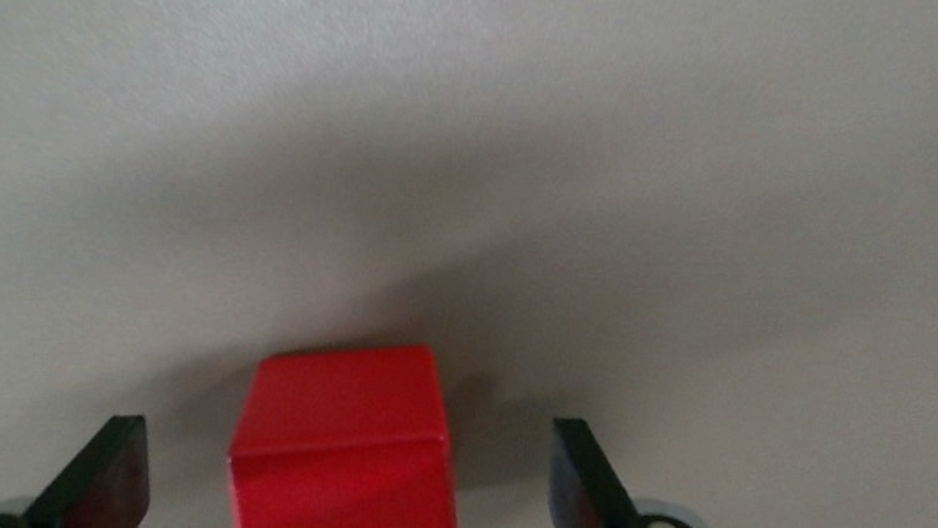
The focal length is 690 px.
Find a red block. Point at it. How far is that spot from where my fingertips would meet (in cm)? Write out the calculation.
Where the fingertips would meet: at (351, 434), depth ≈ 16.4 cm
Red block: at (343, 504), depth ≈ 14.8 cm
Forward = object depth - fingertip depth = 14.8 - 16.4 = -1.6 cm
Right of the fingertips ≈ -0.1 cm
Down from the fingertips ≈ 0.9 cm
Total distance = √(forward² + right² + down²) = √((-1.6)² + (-0.1)² + 0.9²) = 1.8 cm
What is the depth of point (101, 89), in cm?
18.2
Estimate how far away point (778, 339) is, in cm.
20.0
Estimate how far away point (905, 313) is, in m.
0.200
